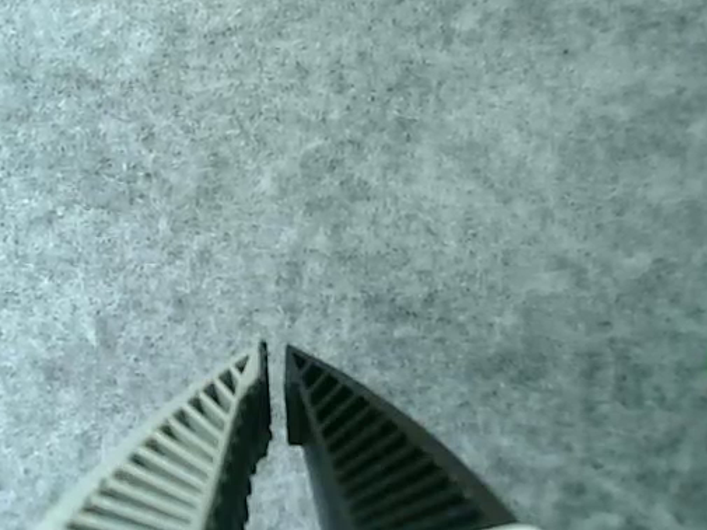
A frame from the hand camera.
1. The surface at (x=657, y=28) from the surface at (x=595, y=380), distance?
about 8.6 cm
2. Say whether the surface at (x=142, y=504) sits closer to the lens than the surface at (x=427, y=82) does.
yes
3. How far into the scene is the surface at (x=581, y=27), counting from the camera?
about 15.9 cm
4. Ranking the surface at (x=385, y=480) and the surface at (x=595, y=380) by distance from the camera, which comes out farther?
the surface at (x=595, y=380)
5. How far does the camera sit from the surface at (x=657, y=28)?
about 15.7 cm
